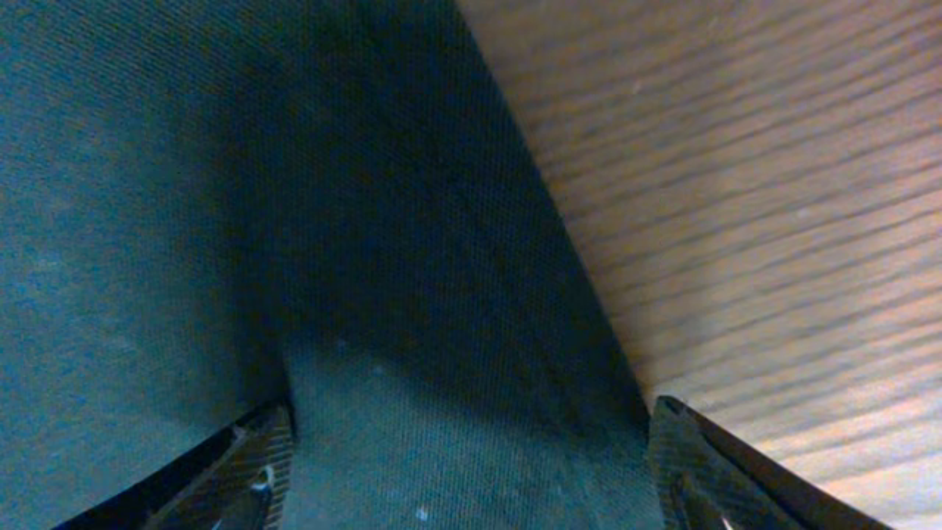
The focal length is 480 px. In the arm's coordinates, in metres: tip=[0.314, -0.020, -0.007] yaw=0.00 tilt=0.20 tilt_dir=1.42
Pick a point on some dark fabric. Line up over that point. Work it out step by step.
Dark fabric: at (280, 212)
Spot straight below the gripper: (465, 423)
Gap right in the image ≈ -0.035 m
Gap up in the image ≈ 0.044 m
Image right, in the arm's axes = (cos(yaw), sin(yaw)) = (cos(0.00), sin(0.00)) = (1.000, 0.000)
Image up, in the arm's axes = (-sin(yaw), cos(yaw)) = (0.000, 1.000)
Move = gap right × image right + gap up × image up = -0.035 × (1.000, 0.000) + 0.044 × (0.000, 1.000) = (-0.035, 0.044) m
New position = tip + move = (0.314, -0.020) + (-0.035, 0.044) = (0.279, 0.024) m
Length of the move = √((-0.035)² + 0.044²) = 0.056 m
Lined up to begin with (within 0.02 m)? 0.056 ≥ 0.02, so no
